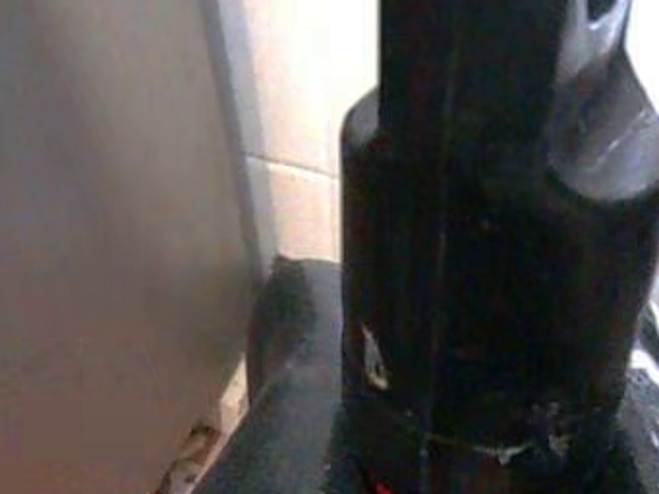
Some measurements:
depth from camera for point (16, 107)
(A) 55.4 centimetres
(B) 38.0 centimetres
A

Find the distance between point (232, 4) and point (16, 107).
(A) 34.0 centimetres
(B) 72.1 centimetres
A

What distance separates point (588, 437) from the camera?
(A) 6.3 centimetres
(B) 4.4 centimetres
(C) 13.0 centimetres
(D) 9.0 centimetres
A

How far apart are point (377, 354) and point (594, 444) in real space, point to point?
2.0 centimetres.

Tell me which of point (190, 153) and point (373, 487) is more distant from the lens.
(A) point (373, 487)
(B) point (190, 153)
B

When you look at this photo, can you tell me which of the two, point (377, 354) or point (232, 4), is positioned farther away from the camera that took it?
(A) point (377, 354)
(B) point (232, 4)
B

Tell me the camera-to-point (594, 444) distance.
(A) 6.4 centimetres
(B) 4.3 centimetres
A

